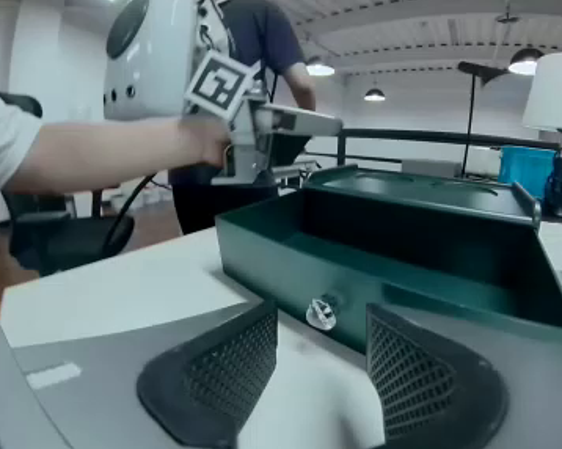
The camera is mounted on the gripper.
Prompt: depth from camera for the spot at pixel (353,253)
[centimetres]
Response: 25.1 cm

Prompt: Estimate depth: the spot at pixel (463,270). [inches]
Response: 7.1 in

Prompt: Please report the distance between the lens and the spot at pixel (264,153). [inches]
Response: 11.9 in

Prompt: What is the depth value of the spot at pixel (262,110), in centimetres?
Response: 26.2 cm

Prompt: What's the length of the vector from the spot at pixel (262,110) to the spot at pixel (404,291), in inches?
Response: 9.5 in

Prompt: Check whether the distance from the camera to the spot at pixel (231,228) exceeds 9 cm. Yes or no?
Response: yes

